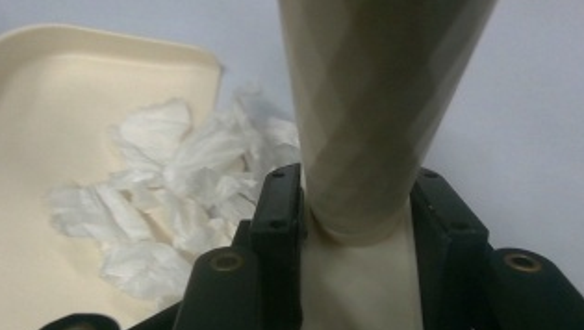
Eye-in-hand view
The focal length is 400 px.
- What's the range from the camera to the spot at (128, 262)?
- about 16.6 cm
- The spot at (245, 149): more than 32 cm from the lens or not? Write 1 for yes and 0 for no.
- 0
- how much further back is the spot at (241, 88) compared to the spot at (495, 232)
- about 3.7 cm
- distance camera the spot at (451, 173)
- about 18.6 cm
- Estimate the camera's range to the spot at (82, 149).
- about 19.9 cm
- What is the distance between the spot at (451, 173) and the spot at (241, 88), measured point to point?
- about 11.2 cm
